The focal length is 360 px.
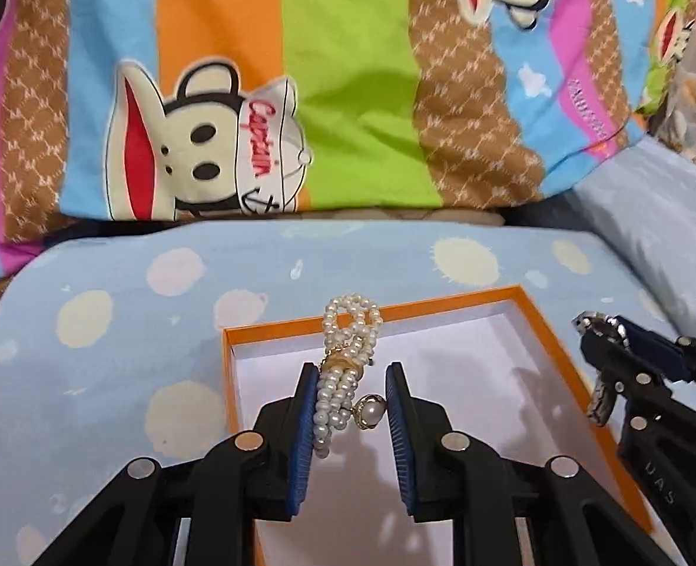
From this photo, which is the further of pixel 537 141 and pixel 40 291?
pixel 537 141

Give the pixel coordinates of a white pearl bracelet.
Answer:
(348, 362)

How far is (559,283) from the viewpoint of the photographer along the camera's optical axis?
0.980ft

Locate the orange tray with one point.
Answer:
(234, 367)

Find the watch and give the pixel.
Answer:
(603, 401)

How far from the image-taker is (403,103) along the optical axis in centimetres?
36.7

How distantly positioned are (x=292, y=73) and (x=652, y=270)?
44.2cm

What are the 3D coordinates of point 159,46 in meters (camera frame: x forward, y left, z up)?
(0.250, 0.176, 0.219)

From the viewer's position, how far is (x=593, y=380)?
22.6 centimetres

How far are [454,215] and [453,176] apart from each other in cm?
4.8

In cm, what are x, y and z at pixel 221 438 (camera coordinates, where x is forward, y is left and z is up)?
(17.8, 7.0, -8.6)

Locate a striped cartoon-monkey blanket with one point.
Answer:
(351, 72)

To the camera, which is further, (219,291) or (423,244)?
(423,244)

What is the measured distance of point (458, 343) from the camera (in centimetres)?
24.0

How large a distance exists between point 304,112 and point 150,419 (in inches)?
12.15

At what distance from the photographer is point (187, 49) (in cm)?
26.7

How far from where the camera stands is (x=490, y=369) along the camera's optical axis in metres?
0.23

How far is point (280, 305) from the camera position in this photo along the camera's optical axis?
0.25m

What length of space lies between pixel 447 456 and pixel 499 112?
0.45 meters

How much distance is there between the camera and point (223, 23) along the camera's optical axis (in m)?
0.27

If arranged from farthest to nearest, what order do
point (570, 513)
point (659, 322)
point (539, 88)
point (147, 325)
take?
point (539, 88)
point (659, 322)
point (147, 325)
point (570, 513)
